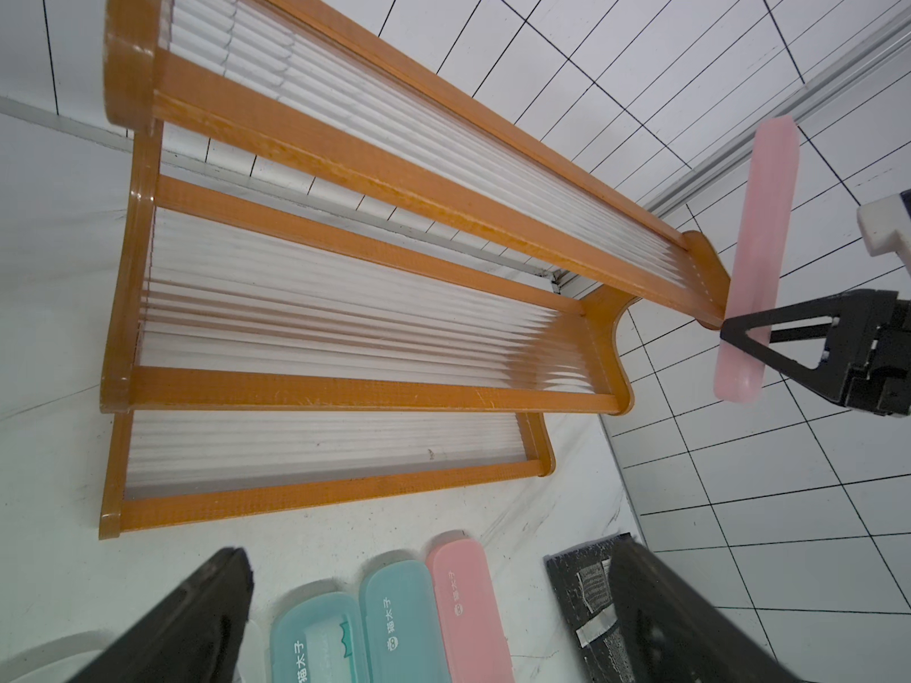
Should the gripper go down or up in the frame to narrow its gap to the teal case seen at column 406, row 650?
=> Down.
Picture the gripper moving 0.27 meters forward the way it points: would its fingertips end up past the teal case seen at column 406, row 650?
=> Yes.
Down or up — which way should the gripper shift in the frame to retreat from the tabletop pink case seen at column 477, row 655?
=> Up.
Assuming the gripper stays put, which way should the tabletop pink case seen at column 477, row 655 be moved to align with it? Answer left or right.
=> Left.
